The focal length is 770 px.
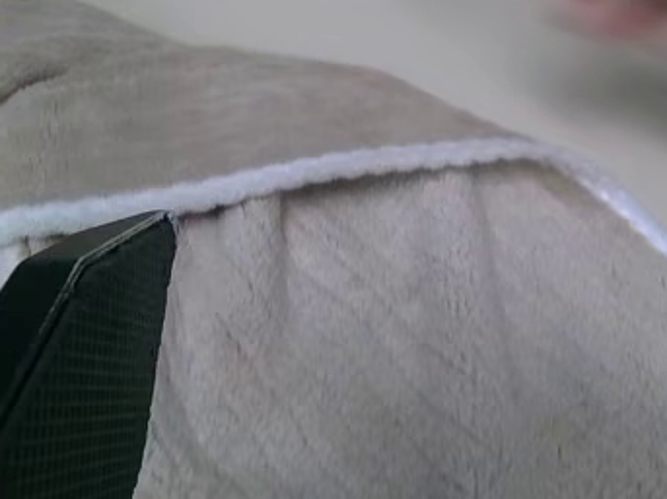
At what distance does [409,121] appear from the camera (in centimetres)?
29.7

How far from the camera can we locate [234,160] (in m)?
0.261

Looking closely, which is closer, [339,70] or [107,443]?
[107,443]

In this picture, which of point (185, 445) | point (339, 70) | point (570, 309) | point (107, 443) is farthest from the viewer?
point (339, 70)

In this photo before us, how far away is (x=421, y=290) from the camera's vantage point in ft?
0.806

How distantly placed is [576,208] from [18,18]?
229mm

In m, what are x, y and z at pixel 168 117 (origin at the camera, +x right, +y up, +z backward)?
(-0.058, 0.047, -0.273)

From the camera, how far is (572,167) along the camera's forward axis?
0.302 metres

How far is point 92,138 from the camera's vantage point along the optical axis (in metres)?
0.260

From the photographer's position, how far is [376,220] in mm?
262

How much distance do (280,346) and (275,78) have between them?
4.87 inches

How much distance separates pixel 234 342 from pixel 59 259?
0.144 m

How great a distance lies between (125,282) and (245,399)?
0.423ft

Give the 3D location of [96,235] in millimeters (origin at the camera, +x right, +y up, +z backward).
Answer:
(-27, 2, -88)

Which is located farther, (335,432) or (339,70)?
(339,70)

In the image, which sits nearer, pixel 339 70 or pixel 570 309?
pixel 570 309

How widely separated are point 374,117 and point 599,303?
108mm

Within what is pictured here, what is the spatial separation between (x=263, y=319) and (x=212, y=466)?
0.046 m

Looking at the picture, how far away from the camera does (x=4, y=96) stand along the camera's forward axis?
27.3 cm

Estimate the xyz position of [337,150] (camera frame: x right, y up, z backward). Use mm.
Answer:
(2, 36, -277)

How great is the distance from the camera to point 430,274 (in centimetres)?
25.1

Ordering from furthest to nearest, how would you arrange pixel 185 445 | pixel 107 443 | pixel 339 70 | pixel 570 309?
1. pixel 339 70
2. pixel 570 309
3. pixel 185 445
4. pixel 107 443

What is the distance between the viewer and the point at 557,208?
0.932 feet
